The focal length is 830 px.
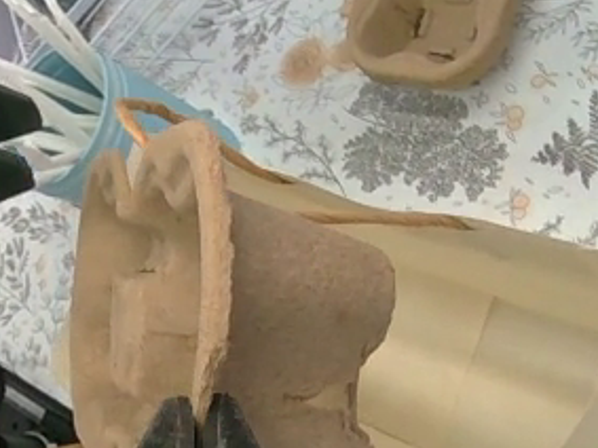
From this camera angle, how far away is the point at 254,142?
0.673 meters

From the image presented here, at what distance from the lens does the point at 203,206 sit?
0.140 meters

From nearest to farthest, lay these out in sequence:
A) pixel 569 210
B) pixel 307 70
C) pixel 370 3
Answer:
pixel 569 210
pixel 370 3
pixel 307 70

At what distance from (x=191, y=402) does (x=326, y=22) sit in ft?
1.851

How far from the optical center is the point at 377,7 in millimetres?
576

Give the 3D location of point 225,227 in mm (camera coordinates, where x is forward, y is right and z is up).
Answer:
(138, -12, -1)

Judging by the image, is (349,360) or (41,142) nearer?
(349,360)

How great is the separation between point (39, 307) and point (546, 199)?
46.3 cm

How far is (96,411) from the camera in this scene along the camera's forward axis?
0.783 ft

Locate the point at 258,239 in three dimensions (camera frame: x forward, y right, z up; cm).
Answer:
(14.7, -0.7, -0.3)

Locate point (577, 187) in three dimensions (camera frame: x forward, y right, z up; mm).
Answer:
(531, 168, 21)

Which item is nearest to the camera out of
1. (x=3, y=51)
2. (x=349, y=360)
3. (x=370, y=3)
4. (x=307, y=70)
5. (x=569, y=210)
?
(x=349, y=360)

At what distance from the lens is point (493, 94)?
1.892ft

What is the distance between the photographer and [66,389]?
711 millimetres

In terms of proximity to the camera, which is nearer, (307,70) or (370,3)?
(370,3)

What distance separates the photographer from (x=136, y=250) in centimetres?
22.5

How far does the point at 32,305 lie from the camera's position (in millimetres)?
765

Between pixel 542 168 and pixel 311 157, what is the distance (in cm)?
17.2

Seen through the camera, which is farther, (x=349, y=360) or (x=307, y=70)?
(x=307, y=70)

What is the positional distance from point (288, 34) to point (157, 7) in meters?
0.159

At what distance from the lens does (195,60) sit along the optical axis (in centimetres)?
73.1

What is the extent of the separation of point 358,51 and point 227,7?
20.1 cm

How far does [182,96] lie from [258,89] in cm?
8.1
